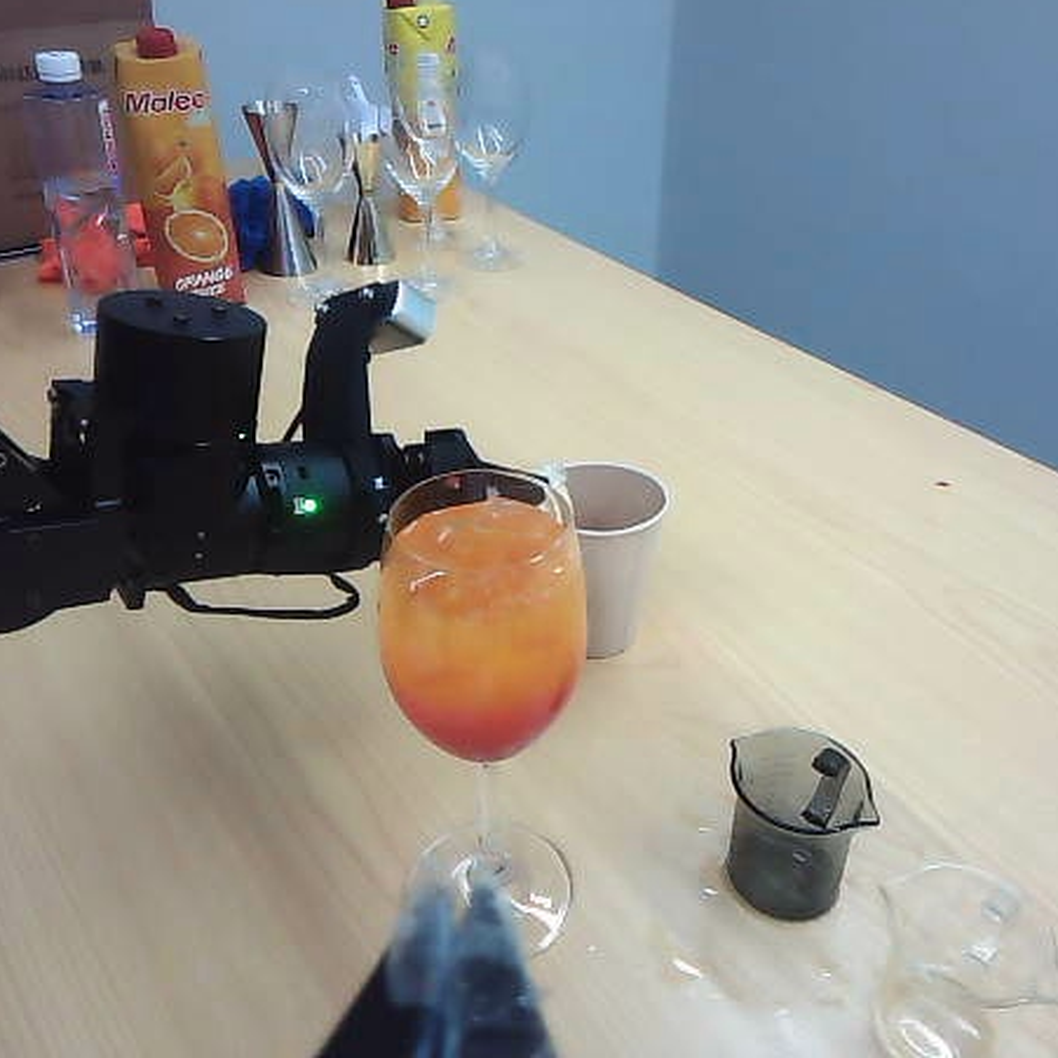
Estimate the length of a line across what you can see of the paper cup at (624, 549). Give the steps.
Actual span ~ 9.2 cm
Edge pixels: (609, 463), (637, 622)
Span in the image = sqrt((637 - 609)**2 + (622 - 463)**2) = 161 px
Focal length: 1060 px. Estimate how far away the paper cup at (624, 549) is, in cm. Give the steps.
Distance from the camera = focal length * actual span / span in the image = 1060 * 9.2 / 161 = 60.6 cm
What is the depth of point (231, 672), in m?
0.594
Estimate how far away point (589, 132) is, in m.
2.206
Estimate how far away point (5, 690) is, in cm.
58.0
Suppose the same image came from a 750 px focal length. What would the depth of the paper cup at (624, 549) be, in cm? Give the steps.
Distance from the camera = focal length * actual span / span in the image = 750 * 9.2 / 161 = 42.9 cm
